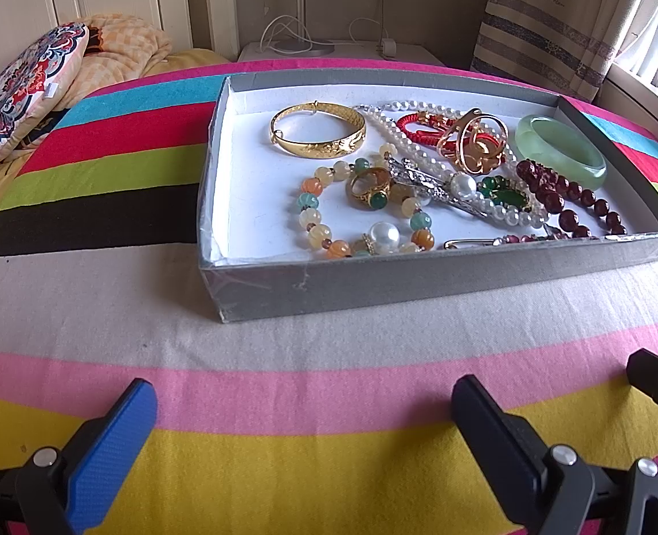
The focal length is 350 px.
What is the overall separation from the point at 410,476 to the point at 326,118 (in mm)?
210

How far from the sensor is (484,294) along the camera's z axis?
14.3cm

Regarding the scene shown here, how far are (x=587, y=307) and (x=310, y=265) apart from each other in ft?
0.464

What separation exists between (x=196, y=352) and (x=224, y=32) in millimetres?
932

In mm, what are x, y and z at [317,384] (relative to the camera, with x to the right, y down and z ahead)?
(-4, 40, 116)

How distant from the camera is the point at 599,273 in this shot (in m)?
0.156

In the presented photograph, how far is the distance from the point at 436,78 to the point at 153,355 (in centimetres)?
26.5

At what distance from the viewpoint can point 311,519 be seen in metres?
0.087

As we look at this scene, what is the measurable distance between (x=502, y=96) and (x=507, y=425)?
27.3 centimetres

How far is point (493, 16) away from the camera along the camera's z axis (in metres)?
0.575

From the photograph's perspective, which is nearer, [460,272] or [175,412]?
[175,412]

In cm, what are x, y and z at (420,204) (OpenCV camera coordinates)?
(4.5, -3.1, 16.8)

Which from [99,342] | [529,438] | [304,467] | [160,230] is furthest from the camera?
[160,230]

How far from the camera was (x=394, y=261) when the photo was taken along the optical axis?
11.5cm

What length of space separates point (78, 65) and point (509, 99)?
2.420 ft

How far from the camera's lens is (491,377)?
0.119m

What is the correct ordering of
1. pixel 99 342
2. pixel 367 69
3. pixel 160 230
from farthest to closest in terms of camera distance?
1. pixel 367 69
2. pixel 160 230
3. pixel 99 342

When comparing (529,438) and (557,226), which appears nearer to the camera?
(529,438)

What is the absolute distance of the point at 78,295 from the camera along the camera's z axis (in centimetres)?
13.2

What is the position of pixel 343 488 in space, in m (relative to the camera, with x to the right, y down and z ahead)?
(0.006, 0.068, 0.094)

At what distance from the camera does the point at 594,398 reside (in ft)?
0.368

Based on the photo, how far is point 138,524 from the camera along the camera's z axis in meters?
0.078

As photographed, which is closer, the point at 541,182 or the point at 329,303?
the point at 329,303
